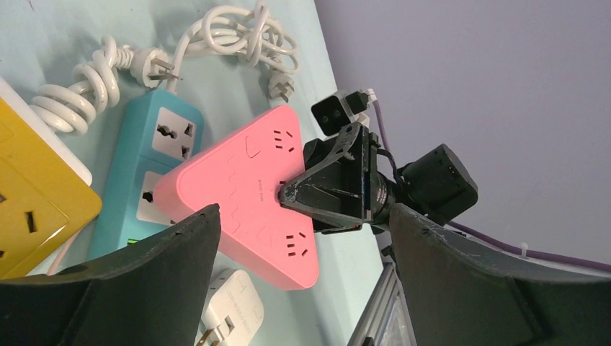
Question: A graduated filter darkens the photo progressively toward its bottom edge. Which of the teal power strip at 162,126 or the white connector at 232,316 gets darkened more? Format: JSON
Answer: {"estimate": "the white connector"}

Question: If someone said the camera shows the teal power strip at 162,126 on the gripper's right, would you disagree or agree? Format: JSON
Answer: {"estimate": "disagree"}

